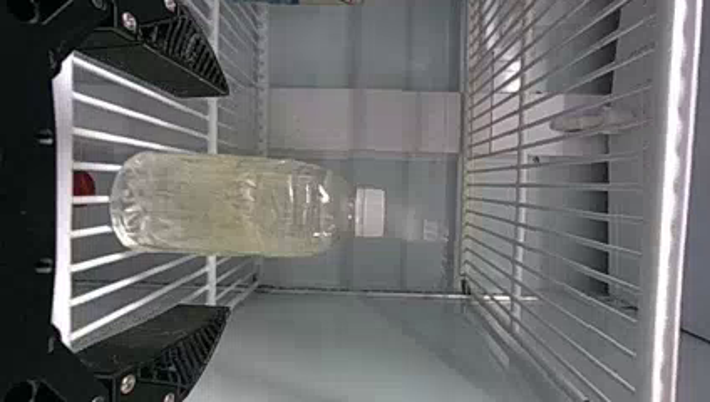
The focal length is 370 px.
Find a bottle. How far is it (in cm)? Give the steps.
Position in the image: (200, 205)
Edge pixels: (111, 201), (352, 210)
Size in the image = √((352 − 111)² + (210 − 201)²) = 241 px
Real size ≈ 13.6 cm
Distance from the camera = focal length × real size ÷ size in the image = 370 × 13.6 ÷ 241 = 20.9 cm
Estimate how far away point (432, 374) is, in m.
0.28
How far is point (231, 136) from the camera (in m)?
0.48
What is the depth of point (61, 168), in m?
0.16
